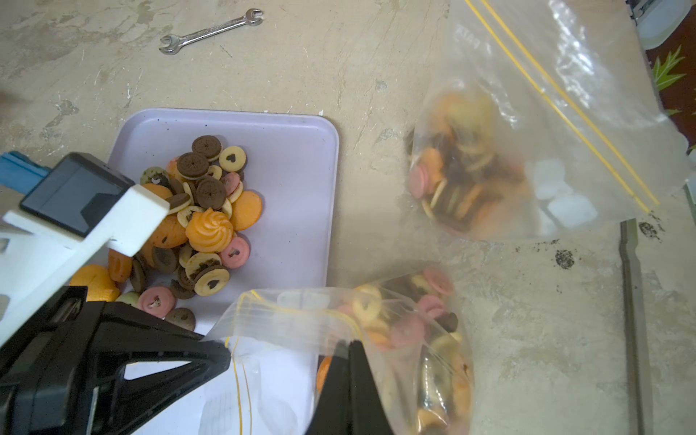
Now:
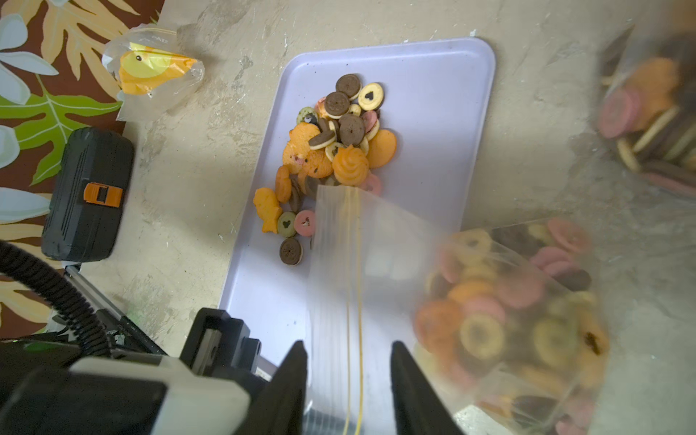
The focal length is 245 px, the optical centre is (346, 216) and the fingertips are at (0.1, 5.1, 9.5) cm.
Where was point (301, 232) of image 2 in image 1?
[149, 313]
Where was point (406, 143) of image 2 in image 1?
[271, 204]
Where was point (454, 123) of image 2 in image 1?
[313, 186]
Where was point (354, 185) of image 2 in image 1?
[215, 252]
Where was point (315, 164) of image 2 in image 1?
[164, 232]
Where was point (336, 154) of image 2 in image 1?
[191, 219]
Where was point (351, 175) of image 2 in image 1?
[210, 241]
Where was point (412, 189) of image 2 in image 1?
[280, 248]
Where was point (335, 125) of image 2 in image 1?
[190, 187]
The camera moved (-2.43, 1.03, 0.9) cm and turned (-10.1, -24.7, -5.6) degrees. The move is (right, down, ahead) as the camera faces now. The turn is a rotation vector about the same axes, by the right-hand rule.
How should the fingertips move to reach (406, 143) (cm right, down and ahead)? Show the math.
Match in image 1: (271, 204)
Lens distortion: small
With the camera's turn undone = (271, 204) rotated by (10.1, 24.7, 5.6) degrees = (382, 158)
Parallax in x = 382 - 406 = -24 px
Pixels from centre = 382 - 346 = 36 px
Depth = (focal length * move right - pixels from centre * move ahead) / parallax = (245 * (-2.43) - 36 * 0.9) / (-24) = (-595.35 - 32.4) / (-24) = -627.75 / (-24) = 26.2 cm
Right of the camera ~ 6.4 cm
Down from the camera ~ -7.3 cm
From the fingertips = (right, down, depth) - fingertips = (6.4, -7.3, 26.2) - (0.1, 5.1, 9.5) = (6.3, -12.4, 16.7) cm
Between the fingers? no
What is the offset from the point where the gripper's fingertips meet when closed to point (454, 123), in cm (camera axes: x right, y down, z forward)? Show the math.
Match in image 1: (313, 186)
Lens distortion: small
With the camera's turn undone = (313, 186) rotated by (10.1, 24.7, 5.6) degrees = (428, 140)
Parallax in x = 428 - 454 = -26 px
Pixels from centre = 428 - 346 = 82 px
Depth = (focal length * move right - pixels from centre * move ahead) / parallax = (245 * (-2.43) - 82 * 0.9) / (-26) = (-595.35 - 73.8) / (-26) = -669.15 / (-26) = 25.7 cm
Right of the camera ~ 11.4 cm
Down from the camera ~ -9.2 cm
From the fingertips = (right, down, depth) - fingertips = (11.4, -9.2, 25.7) - (0.1, 5.1, 9.5) = (11.3, -14.3, 16.2) cm
Between the fingers? no
